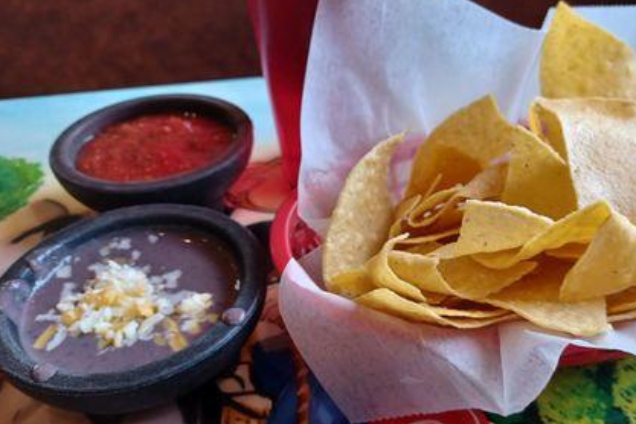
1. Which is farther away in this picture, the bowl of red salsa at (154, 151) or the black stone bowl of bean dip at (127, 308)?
bowl of red salsa
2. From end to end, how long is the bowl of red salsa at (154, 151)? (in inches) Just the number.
4.5
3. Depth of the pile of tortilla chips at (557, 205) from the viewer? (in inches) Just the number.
19.0
